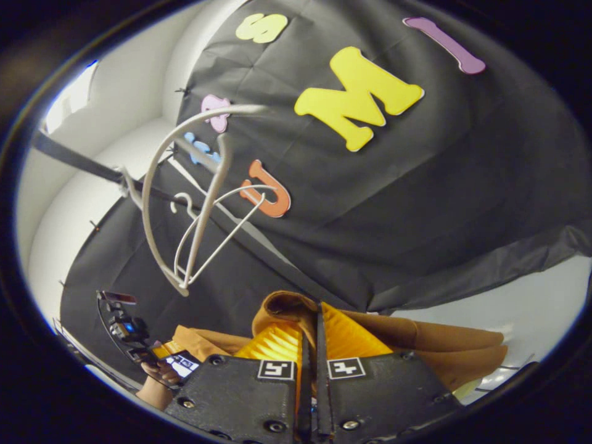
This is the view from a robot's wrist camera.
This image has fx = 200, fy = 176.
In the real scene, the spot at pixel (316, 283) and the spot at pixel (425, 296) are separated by 0.661 m, point to point.
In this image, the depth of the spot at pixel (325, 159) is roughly 0.667 m.
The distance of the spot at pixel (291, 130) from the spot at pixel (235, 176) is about 0.448 m.
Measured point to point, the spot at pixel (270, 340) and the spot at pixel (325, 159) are 0.673 m apart.
